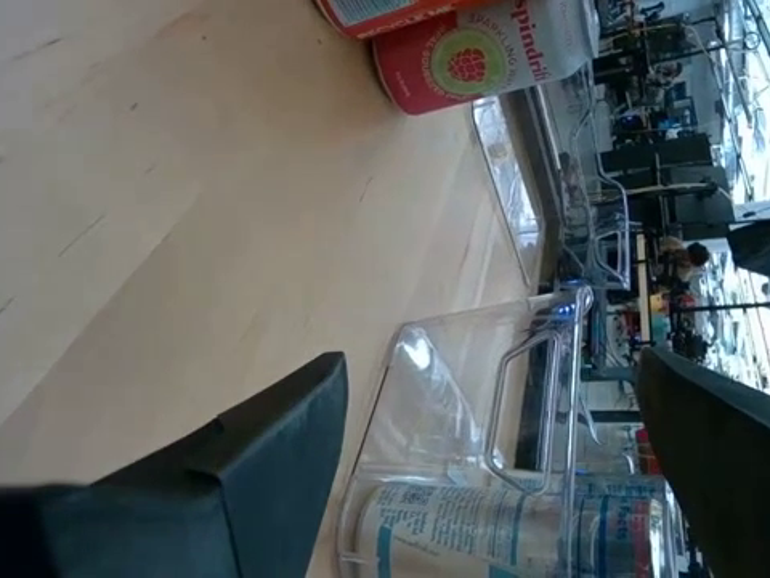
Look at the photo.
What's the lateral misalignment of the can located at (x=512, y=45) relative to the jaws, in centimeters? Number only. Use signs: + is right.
2.6
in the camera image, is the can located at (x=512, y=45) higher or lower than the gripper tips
higher
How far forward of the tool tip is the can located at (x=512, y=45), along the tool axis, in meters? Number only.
0.199
